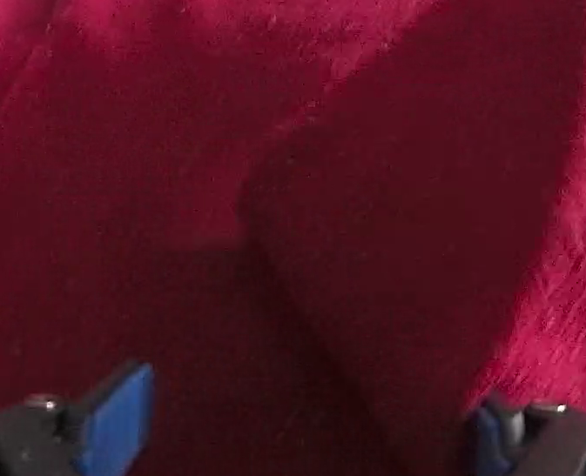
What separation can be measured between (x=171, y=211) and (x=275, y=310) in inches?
2.49

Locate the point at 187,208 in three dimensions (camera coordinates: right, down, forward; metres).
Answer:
(-0.039, -0.011, 0.245)

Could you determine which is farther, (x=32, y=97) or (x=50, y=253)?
(x=32, y=97)

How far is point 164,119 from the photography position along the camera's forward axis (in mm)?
279

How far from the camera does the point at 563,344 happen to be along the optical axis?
172 millimetres

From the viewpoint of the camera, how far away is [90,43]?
0.32 meters

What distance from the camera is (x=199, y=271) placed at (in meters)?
0.23

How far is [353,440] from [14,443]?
113 millimetres

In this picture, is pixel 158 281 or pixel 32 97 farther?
pixel 32 97

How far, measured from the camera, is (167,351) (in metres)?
0.21

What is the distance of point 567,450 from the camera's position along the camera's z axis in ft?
0.28

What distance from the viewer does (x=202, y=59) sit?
29.9cm

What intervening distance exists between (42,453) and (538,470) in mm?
67

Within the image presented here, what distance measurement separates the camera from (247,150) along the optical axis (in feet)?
0.84

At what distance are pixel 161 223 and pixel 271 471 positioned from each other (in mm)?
106

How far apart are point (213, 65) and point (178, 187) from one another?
0.243 ft

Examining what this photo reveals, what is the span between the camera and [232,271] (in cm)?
22.3

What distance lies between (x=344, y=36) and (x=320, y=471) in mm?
194

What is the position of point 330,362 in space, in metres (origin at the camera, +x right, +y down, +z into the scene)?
(0.011, 0.037, 0.194)

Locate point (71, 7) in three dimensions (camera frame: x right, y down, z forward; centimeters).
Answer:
(-12.6, -12.9, 34.3)
